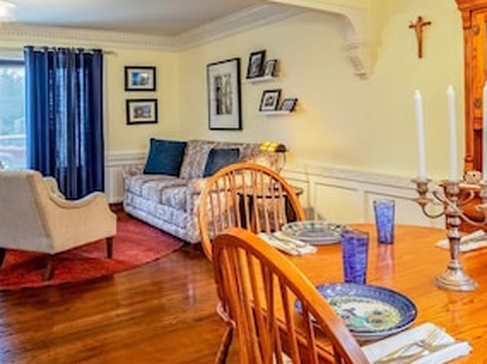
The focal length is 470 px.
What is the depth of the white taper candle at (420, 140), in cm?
124.8
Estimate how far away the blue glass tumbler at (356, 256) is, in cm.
127.1
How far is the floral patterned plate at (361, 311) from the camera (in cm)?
110.3
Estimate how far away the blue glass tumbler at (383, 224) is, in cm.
169.3
